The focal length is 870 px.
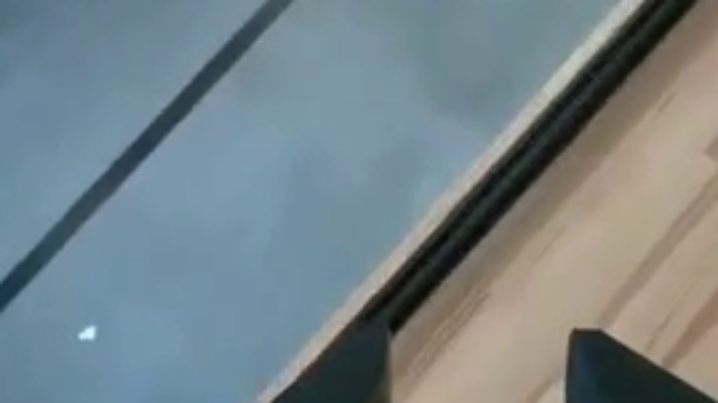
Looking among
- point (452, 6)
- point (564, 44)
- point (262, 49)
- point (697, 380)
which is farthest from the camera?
point (262, 49)

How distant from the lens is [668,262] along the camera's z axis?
0.48 m

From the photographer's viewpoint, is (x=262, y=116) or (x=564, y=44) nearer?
(x=564, y=44)

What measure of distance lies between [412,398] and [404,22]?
145.8 centimetres

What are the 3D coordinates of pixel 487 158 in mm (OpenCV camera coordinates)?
(82, -27, 546)

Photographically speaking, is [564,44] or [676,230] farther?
[564,44]

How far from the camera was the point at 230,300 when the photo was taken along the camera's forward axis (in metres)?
1.76

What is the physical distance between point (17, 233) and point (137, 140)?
38.4 cm

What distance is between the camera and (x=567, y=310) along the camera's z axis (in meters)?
0.49

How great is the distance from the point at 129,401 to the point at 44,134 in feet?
2.82

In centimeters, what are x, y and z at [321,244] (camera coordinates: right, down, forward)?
(-7.1, 8.5, 171.6)

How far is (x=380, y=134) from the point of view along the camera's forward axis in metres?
1.77

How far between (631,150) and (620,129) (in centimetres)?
1.7

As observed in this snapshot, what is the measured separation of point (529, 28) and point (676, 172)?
1.27m

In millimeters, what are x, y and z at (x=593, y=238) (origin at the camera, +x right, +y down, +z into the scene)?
(140, 22, 505)

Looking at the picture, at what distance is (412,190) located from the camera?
65.65 inches

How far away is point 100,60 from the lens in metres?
2.33

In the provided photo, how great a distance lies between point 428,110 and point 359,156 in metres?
0.17

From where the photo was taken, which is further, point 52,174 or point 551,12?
point 52,174

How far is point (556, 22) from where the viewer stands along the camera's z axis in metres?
1.69

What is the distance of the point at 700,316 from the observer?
17.97 inches

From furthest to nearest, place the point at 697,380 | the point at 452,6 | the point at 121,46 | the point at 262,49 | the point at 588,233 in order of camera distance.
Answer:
the point at 121,46 → the point at 262,49 → the point at 452,6 → the point at 588,233 → the point at 697,380

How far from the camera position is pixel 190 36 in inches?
86.62
